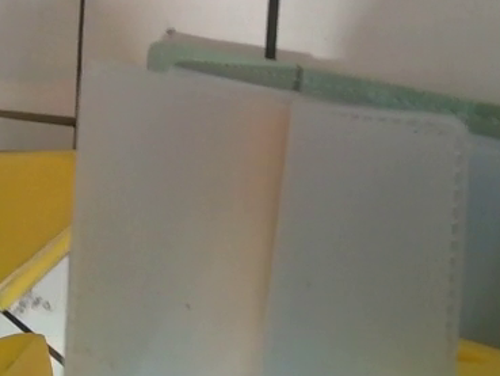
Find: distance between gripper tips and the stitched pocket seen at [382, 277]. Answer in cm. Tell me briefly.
approx 4 cm
